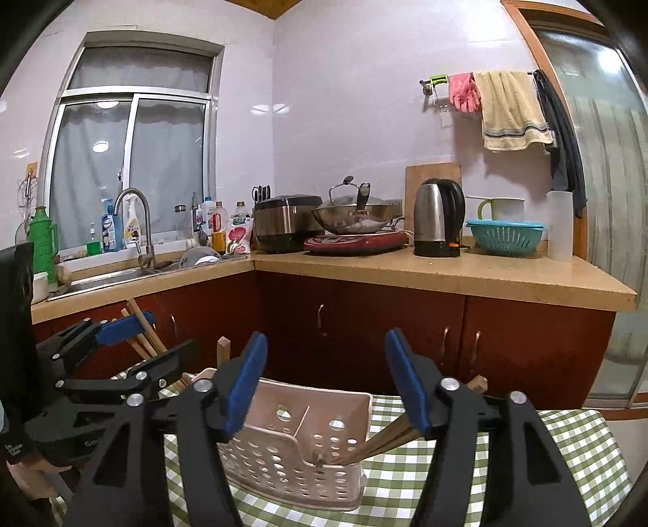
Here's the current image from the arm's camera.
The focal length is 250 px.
Give the depth of pixel (279, 449) relative to the camera. Use a full sentence.
Answer: The distance between the lens and pixel (279, 449) is 0.167 meters.
depth from camera for pixel (513, 121)
Use a full sentence.
Answer: The estimated depth of pixel (513, 121) from the camera is 0.586 meters.
Depth-wise, pixel (265, 181) or pixel (473, 403): which comes first? Use a full sentence.
Answer: Between pixel (473, 403) and pixel (265, 181), the nearer to the camera turns out to be pixel (473, 403).
Length of the straight line joining pixel (374, 473) and pixel (513, 121)? Use a full sentence.
Answer: The 3D distance between pixel (374, 473) and pixel (513, 121) comes to 1.085 meters.
Which is closer to where the photo was taken from, pixel (199, 213) or pixel (374, 473)? Use a full sentence.
Answer: For pixel (199, 213) versus pixel (374, 473), closer to the camera is pixel (374, 473).
Pixel (272, 321): less than 2 meters from camera? Reply YES or NO.
Answer: YES
Let me check the distance from pixel (265, 181) to pixel (279, 449). Use a full sentence.
Answer: Going straight from pixel (265, 181) to pixel (279, 449) covers 1.626 meters.
Report the point-to-point distance between pixel (473, 403) and pixel (272, 321). Use a full sentence.
Answer: The distance separating pixel (473, 403) and pixel (272, 321) is roughly 0.884 meters.
